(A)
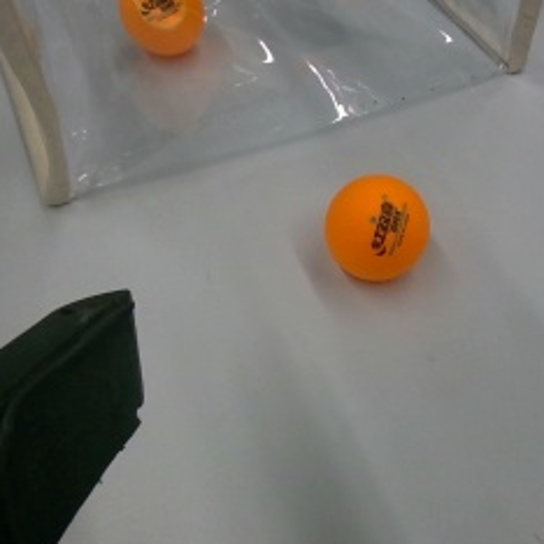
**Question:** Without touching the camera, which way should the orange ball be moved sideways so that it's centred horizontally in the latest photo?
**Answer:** left

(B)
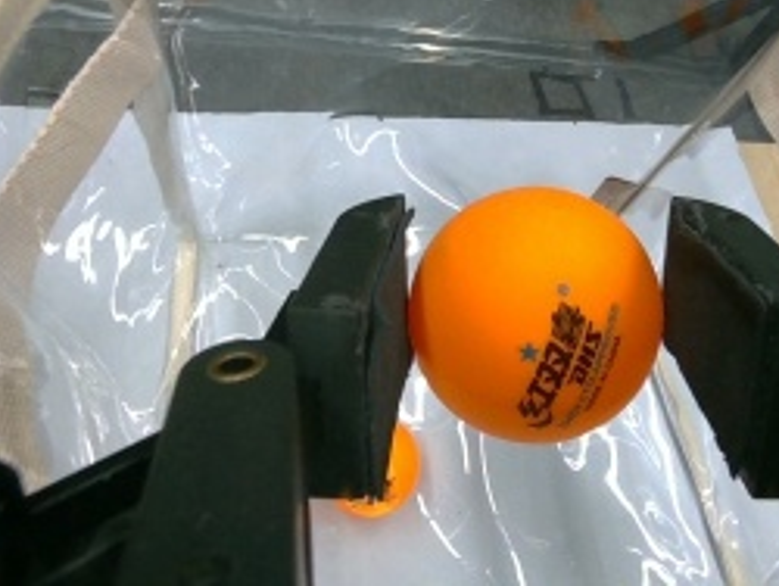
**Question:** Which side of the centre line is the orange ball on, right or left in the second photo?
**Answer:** right

